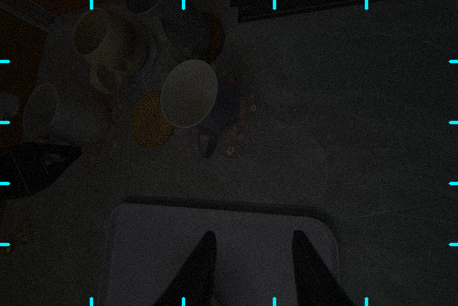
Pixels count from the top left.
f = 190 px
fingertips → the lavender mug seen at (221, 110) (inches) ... 7.0
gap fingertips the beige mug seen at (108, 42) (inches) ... 14.7
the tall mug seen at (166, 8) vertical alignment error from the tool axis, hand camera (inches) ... up by 4.5
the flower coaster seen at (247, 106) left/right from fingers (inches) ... left by 0.5
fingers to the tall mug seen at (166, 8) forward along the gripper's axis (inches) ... 9.0
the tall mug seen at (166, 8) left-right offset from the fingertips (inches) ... left by 4.7
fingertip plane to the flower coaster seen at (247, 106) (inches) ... 9.3
